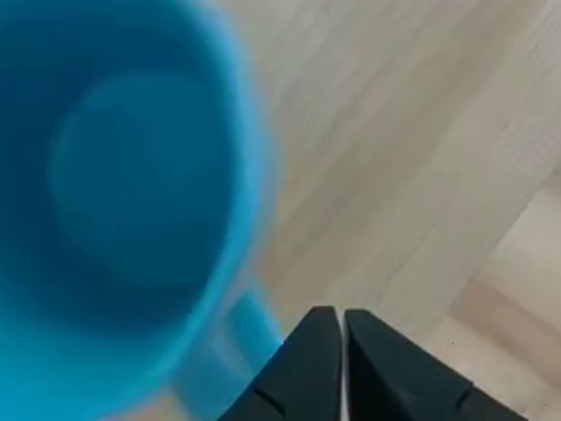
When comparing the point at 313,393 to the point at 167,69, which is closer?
the point at 313,393

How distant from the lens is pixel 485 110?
18.3 cm

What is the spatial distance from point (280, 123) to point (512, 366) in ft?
0.699

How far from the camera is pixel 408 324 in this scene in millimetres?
188

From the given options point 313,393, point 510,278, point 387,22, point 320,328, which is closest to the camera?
point 313,393

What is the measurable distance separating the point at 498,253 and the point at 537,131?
15.6 centimetres

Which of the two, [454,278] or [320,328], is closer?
[320,328]

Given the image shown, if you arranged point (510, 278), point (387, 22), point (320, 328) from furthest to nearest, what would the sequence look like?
point (510, 278) > point (387, 22) > point (320, 328)

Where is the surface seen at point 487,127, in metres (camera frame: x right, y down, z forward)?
(0.061, -0.024, 0.183)

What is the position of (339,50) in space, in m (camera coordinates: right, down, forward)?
(0.018, -0.047, 0.187)

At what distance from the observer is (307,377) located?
0.077 metres

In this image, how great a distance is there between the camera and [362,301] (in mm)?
189

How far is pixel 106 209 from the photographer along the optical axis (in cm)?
19.3

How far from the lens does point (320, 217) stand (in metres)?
0.190

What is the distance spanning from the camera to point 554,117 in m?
0.181

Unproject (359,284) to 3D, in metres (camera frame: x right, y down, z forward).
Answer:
(0.024, 0.022, 0.189)

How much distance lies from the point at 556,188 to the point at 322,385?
28.5 centimetres

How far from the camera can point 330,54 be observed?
187mm

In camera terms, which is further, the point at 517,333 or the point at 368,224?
the point at 517,333

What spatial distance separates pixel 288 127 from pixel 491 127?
0.060m

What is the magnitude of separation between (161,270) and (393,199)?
0.074 meters

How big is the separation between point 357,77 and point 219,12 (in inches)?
1.81

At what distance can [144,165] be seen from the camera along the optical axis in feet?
0.630
